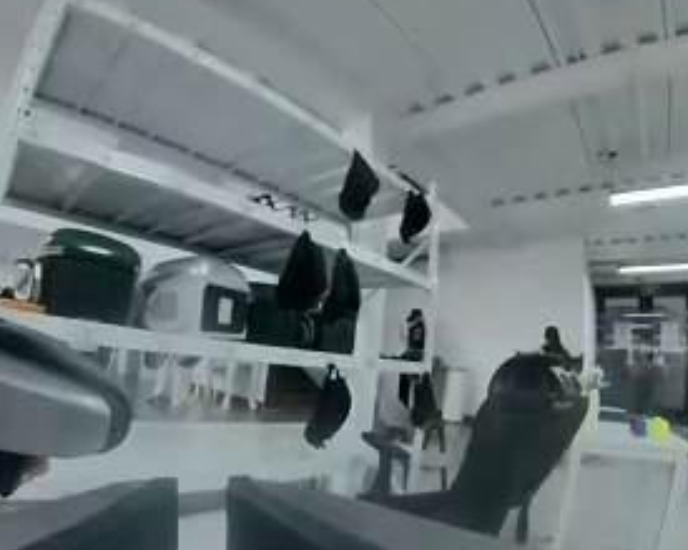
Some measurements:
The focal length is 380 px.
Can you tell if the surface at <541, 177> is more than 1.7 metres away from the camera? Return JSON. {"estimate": true}
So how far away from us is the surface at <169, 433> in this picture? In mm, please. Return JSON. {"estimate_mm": 1297}
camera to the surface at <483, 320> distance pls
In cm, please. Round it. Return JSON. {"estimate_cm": 548}
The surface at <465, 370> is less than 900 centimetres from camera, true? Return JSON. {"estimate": true}
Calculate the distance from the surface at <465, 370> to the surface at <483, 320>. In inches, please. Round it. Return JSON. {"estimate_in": 29}
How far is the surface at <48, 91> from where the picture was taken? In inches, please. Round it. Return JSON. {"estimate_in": 40}
